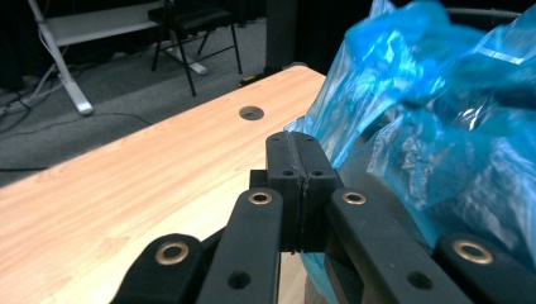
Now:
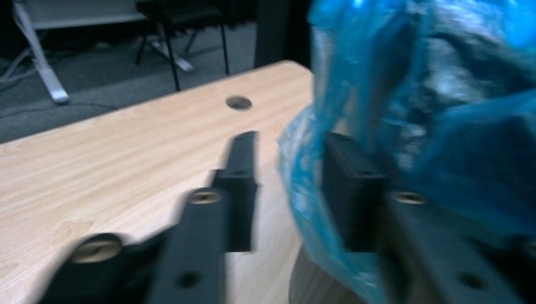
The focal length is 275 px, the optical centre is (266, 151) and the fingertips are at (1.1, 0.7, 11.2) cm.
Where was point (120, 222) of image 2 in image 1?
[152, 236]
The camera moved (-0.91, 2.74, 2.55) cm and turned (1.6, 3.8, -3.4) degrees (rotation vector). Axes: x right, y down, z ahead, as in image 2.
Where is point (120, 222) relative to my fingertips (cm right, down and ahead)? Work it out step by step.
In image 1: (152, 236)
Lens distortion: small
Corrected for the turn = (152, 236) rotated by (-1.6, -3.8, 3.4) degrees = (124, 240)
Disparity in y = 240 − 222 = 18 px
Pixels from centre = 240 − 151 = 89 px
Depth = (focal length × move down − pixels from centre × move ahead) / disparity = (275 × 2.74 − 89 × 2.55) / 18 = (753.5 − 226.95) / 18 = 526.55 / 18 = 29.3 cm
Right of the camera = (x − centre x) × depth / focal length = (120 − 266) × 29.3 / 275 = -15.6 cm
Down from the camera = (y − centre y) × depth / focal length = (222 − 151) × 29.3 / 275 = 7.6 cm
Offset = (right, down, depth) − fingertips = (-15.6, 7.6, 29.3) − (1.1, 0.7, 11.2) = (-16.7, 6.9, 18.1) cm
Would closing now pinch that exact spot? no
